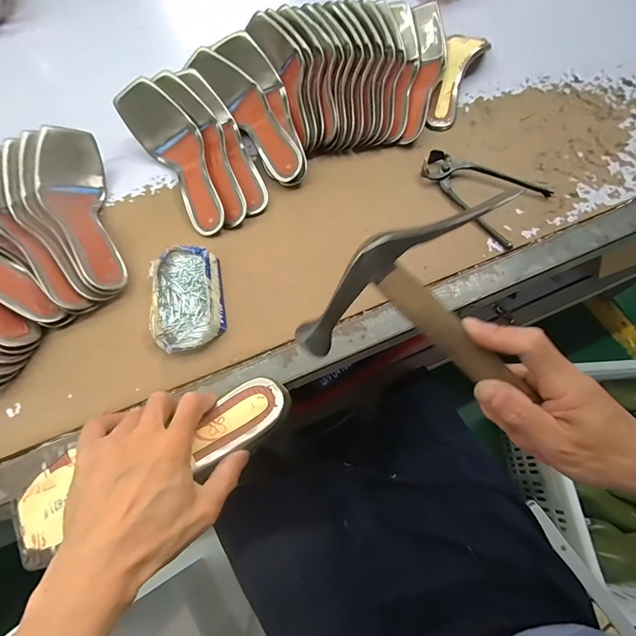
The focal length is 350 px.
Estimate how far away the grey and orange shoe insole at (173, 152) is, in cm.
47.9
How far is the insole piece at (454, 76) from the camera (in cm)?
55.7
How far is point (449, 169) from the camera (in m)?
0.465
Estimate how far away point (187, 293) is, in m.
0.397
